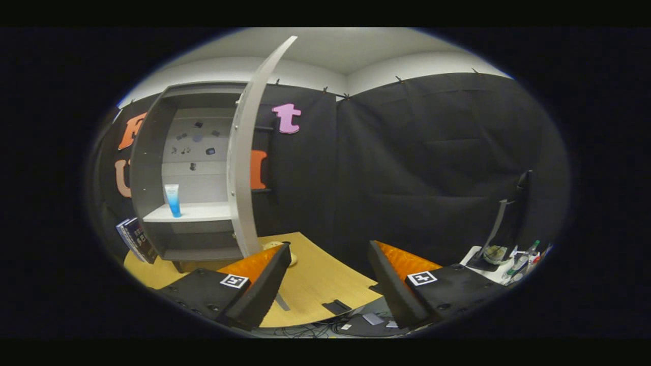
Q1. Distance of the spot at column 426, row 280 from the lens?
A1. 6.7 centimeters

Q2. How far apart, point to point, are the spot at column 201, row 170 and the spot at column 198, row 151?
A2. 10.6 centimeters

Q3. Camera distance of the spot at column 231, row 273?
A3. 8.3 centimeters

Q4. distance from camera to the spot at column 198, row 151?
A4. 59.8 centimeters

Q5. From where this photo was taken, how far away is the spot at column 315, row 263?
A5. 69.9 centimeters

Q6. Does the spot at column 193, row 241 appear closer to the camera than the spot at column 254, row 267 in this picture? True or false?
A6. False

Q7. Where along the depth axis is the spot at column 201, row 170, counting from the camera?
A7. 62.3 centimeters

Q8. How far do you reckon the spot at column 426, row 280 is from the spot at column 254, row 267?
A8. 11.2 centimeters

